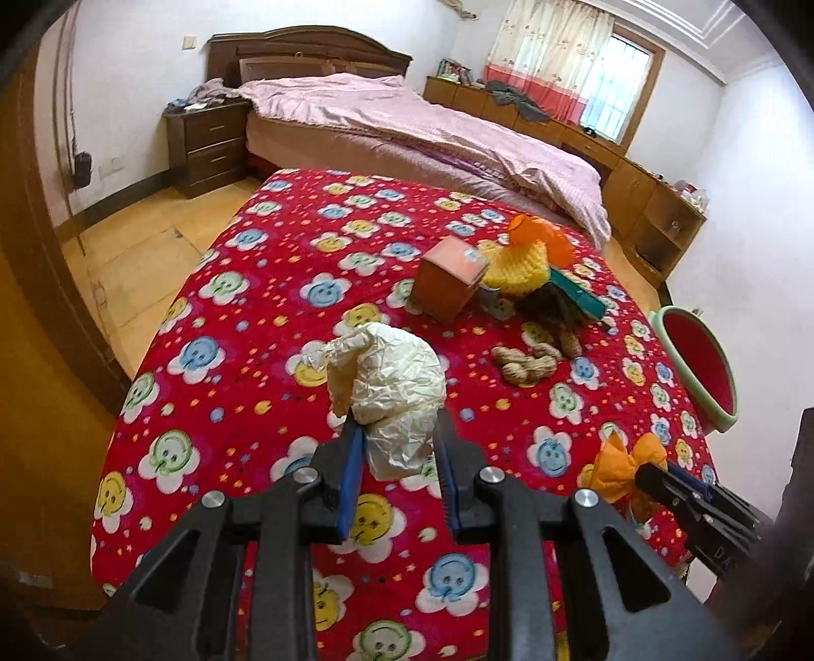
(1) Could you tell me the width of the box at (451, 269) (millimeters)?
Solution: 65mm
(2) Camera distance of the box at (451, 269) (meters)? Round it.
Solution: 0.23m
